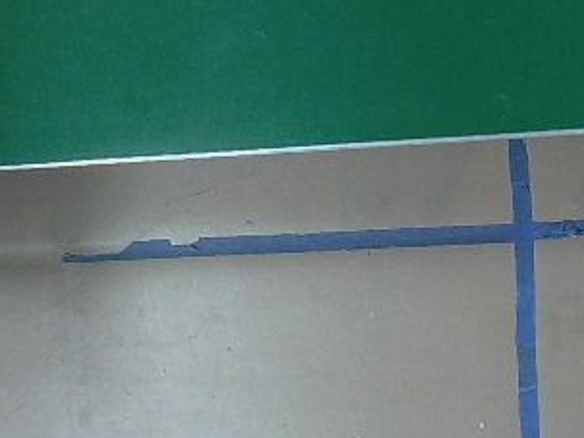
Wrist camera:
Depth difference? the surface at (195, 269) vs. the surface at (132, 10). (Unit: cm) Close to 7.1 centimetres.
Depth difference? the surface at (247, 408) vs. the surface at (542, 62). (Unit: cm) Close to 10.1 centimetres.
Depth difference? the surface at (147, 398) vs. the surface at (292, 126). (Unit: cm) Close to 9.1 centimetres.
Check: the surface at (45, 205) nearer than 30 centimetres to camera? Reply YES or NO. NO
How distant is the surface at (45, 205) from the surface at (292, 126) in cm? Looks like 16.7 centimetres.
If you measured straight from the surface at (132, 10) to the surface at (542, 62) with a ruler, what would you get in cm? My estimate is 18.8 centimetres.
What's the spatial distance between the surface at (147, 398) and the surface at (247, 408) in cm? Close to 5.5 centimetres.
